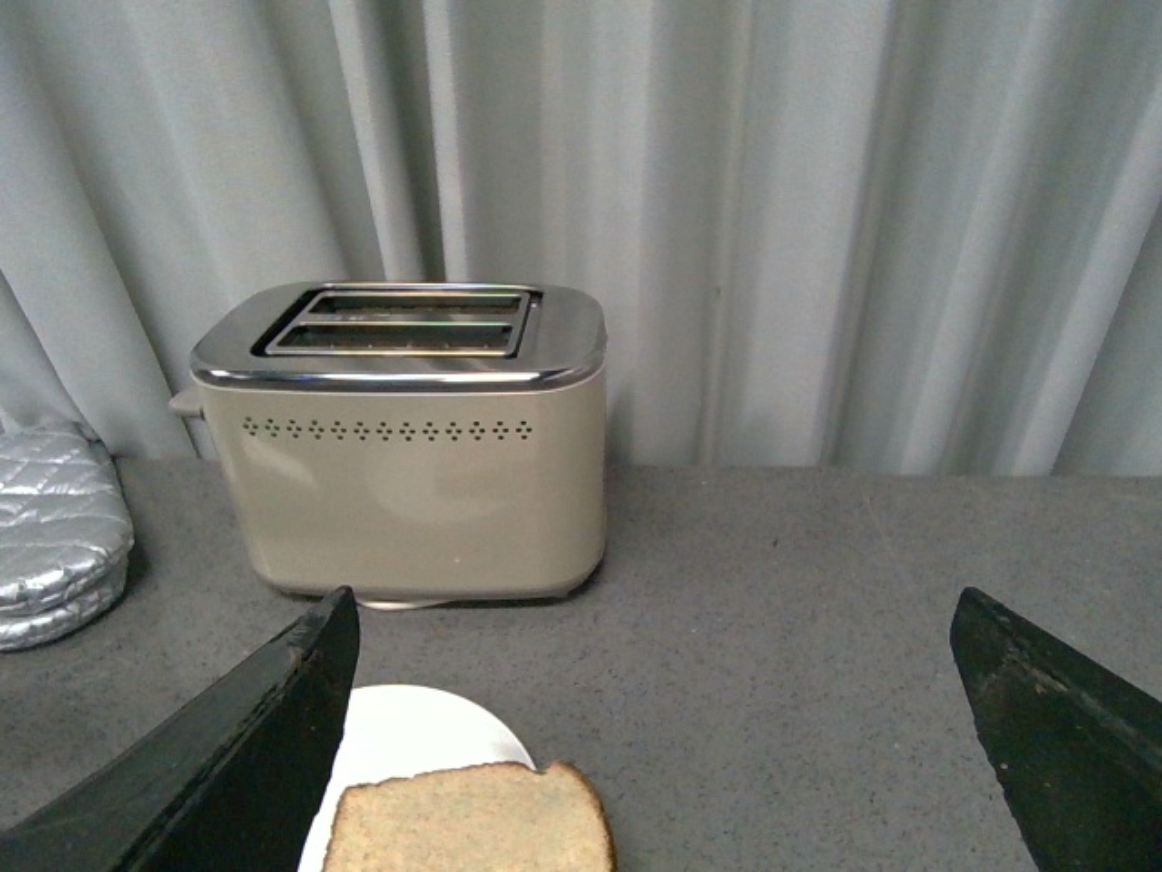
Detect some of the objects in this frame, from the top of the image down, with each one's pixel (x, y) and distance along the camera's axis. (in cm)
1. white curtain: [870, 235], 57.4 cm
2. beige toaster: [402, 444], 41.8 cm
3. silver quilted object: [66, 527], 51.0 cm
4. white plate: [391, 731], 40.8 cm
5. bread slice: [492, 816], 34.3 cm

